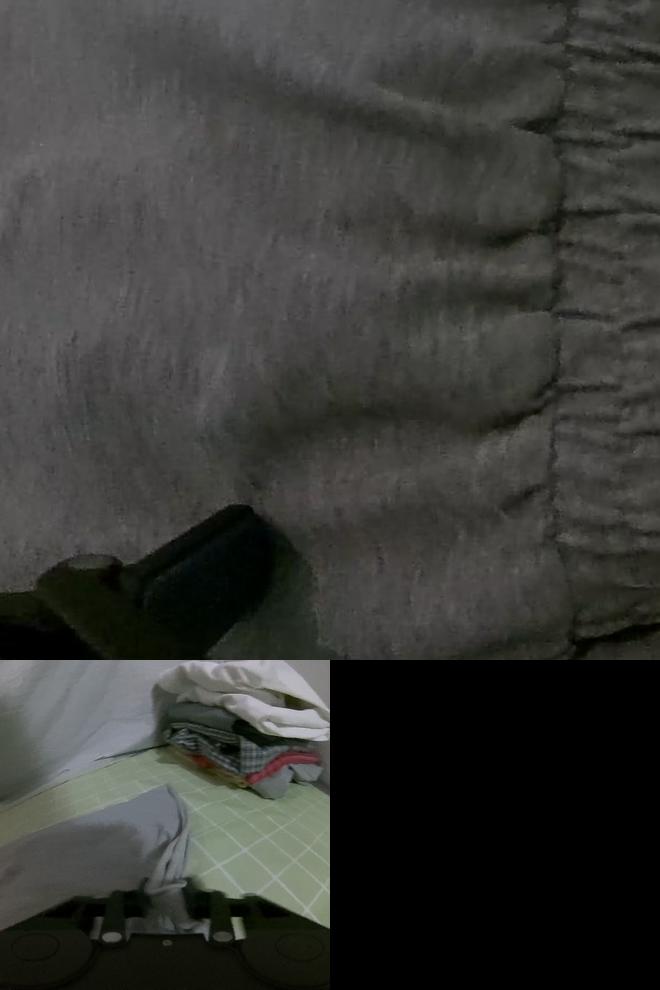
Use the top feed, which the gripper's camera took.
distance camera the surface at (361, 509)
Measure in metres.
Around 0.132 m.
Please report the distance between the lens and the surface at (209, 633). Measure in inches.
Depth: 4.7 in.
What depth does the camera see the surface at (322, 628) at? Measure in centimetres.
Maybe 13.5 cm.
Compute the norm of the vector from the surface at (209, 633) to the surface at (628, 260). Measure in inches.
~3.5 in
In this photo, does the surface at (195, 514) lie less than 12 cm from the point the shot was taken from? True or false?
false
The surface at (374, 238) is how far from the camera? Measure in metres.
Roughly 0.140 m from the viewpoint.
